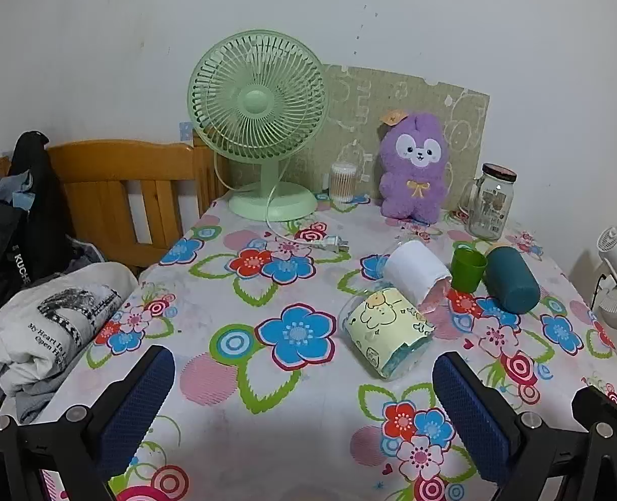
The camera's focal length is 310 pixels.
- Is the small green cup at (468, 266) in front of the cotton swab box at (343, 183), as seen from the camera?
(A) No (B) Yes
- (B) Yes
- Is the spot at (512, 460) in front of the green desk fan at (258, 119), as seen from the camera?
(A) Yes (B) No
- (A) Yes
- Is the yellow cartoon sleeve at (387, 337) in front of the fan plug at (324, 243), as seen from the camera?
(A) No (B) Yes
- (B) Yes
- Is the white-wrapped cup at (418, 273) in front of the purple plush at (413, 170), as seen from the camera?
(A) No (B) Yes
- (B) Yes
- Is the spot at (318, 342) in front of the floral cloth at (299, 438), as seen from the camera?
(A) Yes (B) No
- (B) No
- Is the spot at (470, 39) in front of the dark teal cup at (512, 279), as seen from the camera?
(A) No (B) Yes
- (A) No
